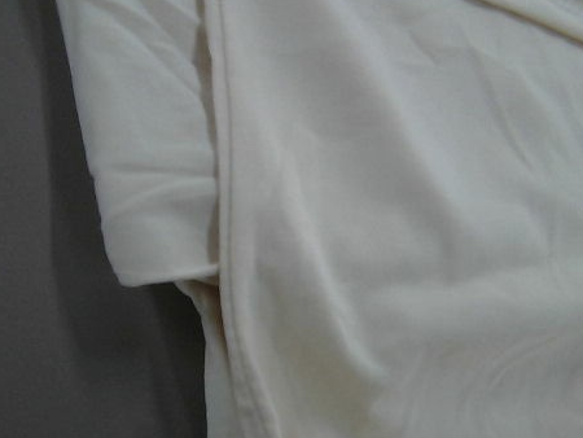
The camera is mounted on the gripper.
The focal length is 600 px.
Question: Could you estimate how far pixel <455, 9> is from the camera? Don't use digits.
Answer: Nine inches

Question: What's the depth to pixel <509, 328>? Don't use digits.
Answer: Seven inches

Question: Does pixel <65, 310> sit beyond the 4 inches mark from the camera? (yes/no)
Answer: Yes

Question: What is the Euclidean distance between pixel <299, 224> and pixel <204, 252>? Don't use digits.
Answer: One inch

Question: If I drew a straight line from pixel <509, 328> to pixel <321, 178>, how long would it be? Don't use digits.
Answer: Three inches

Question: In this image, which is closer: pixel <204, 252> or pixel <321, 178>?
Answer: Pixel <204, 252>

